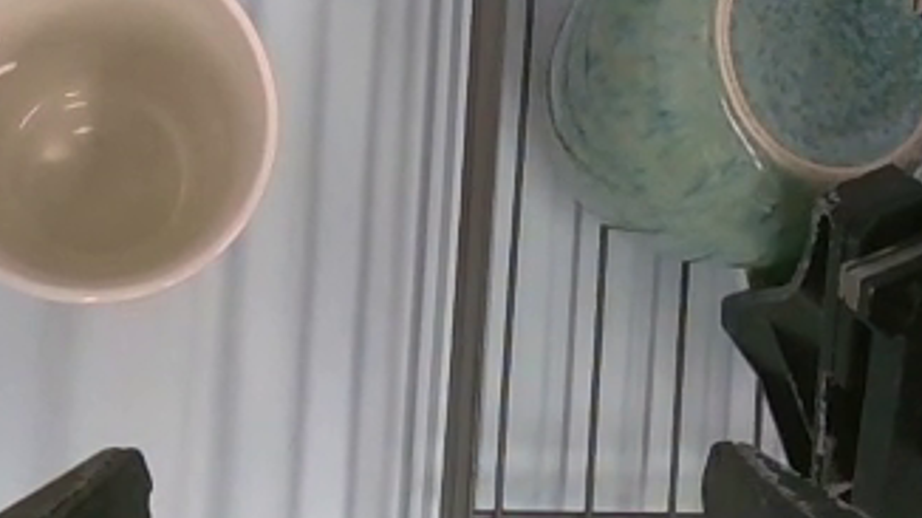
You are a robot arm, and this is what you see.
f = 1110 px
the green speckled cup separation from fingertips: 6 in
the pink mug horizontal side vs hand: Left
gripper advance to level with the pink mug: 7 in
